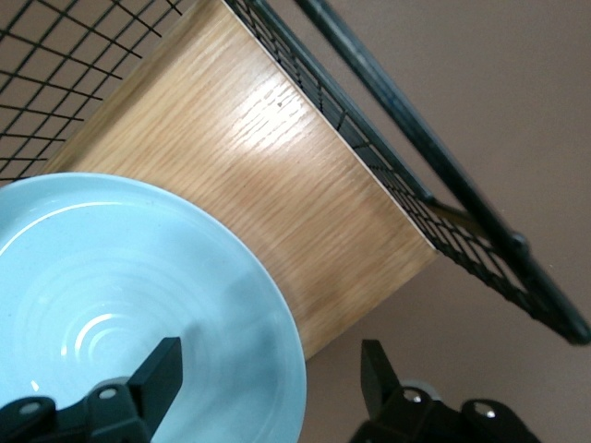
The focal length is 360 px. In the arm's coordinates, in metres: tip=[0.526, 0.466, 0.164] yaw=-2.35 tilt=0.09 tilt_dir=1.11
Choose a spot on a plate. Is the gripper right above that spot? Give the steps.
Plate: at (111, 314)
Spot straight below the gripper: (274, 352)
Gap right in the picture ≈ -0.081 m
Gap up in the picture ≈ 0.015 m
Picture right, in the arm's axes = (cos(yaw), sin(yaw)) = (cos(-2.35), sin(-2.35)) = (-0.703, -0.711)
Picture up, in the arm's axes = (-sin(yaw), cos(yaw)) = (0.711, -0.703)
Move = gap right × picture right + gap up × picture up = -0.081 × (-0.703, -0.711) + 0.015 × (0.711, -0.703) = (0.068, 0.047) m
New position = tip + move = (0.526, 0.466) + (0.068, 0.047) = (0.594, 0.513) m
Distance to move = √(0.068² + 0.047²) = 0.083 m
Lined up (within 0.02 m)? 0.083 ≥ 0.02, so no
